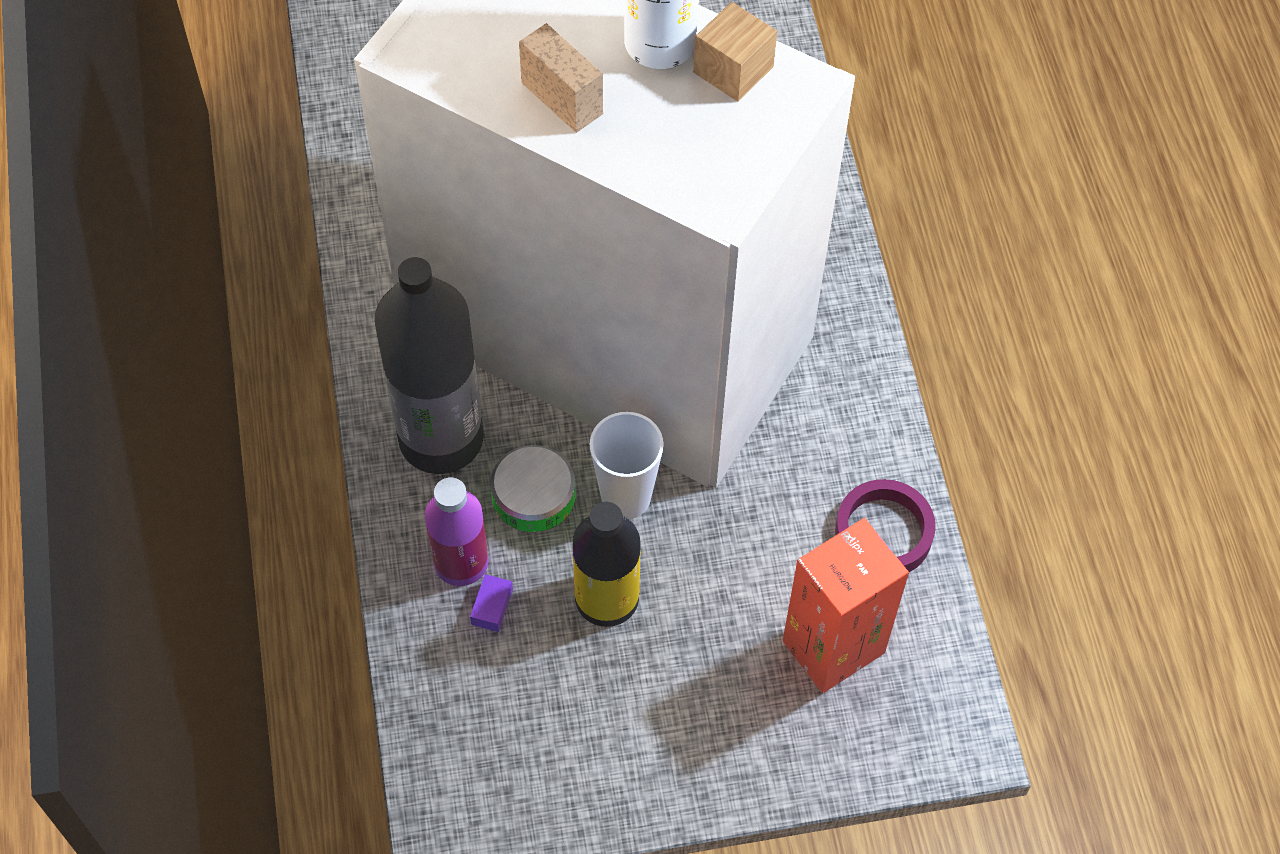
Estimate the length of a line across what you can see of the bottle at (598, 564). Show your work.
Actual size ≈ 6.1 cm
Edge pixels: (573, 564), (639, 564)
Apparent size = 639 - 573 = 66 px
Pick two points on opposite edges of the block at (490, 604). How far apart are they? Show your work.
Actual size ≈ 5.2 cm
Edge pixels: (483, 627), (499, 578)
Apparent size = sqrt((499 - 483)^2 + (627 - 578)^2) = 52 px
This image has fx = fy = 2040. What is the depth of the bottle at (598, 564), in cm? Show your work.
Depth = focal length * actual size / apparent size = 2040 * 6.1 / 66 = 188.5 cm
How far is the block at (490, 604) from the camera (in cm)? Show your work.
Depth = focal length * actual size / apparent size = 2040 * 5.2 / 52 = 204.0 cm
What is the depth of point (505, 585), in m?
2.00
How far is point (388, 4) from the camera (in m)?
2.38
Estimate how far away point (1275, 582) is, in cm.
302.5
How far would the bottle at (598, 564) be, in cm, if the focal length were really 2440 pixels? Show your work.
Depth = focal length * actual size / apparent size = 2440 * 6.1 / 66 = 225.5 cm
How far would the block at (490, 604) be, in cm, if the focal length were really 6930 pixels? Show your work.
Depth = focal length * actual size / apparent size = 6930 * 5.2 / 52 = 693.0 cm
